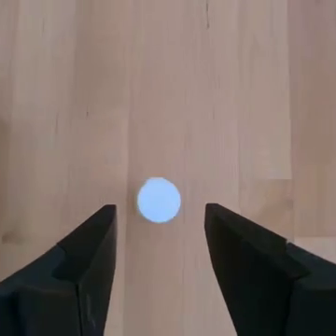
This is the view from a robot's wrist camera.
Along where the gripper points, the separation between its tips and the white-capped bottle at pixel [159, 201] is 0.068 m.
